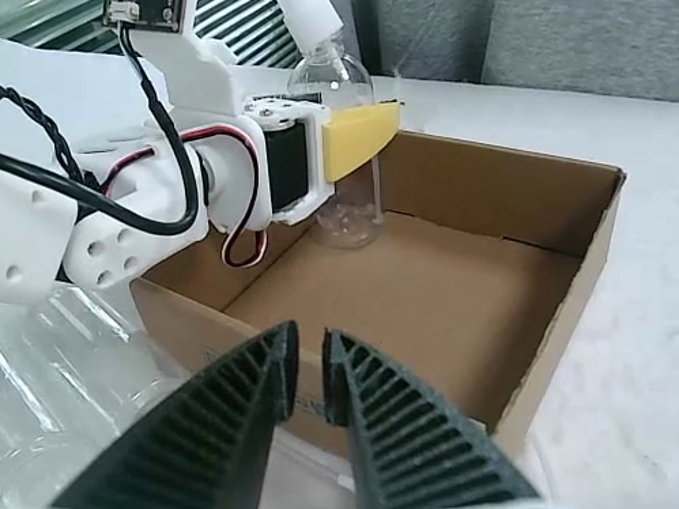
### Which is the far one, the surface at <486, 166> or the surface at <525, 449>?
surface at <486, 166>

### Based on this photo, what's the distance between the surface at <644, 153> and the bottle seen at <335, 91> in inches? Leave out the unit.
8.1

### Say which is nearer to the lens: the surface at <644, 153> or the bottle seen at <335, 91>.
bottle seen at <335, 91>

